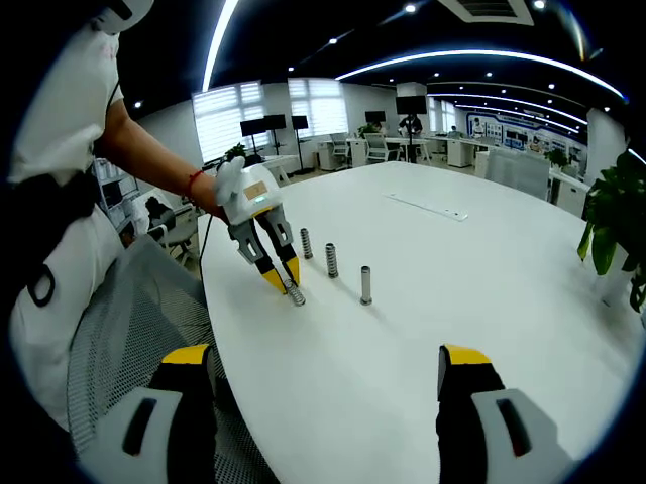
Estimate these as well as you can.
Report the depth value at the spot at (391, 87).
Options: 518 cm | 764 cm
518 cm
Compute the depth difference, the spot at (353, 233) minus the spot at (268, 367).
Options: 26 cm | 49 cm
26 cm
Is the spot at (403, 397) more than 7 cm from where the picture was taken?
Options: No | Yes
Yes
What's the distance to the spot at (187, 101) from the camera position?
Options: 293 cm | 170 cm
293 cm
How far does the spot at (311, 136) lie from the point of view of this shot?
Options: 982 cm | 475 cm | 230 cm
475 cm
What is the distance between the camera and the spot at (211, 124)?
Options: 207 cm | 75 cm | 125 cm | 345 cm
345 cm
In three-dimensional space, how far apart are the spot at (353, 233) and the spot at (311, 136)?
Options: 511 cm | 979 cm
511 cm
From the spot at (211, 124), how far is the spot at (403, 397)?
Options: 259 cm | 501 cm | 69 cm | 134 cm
501 cm
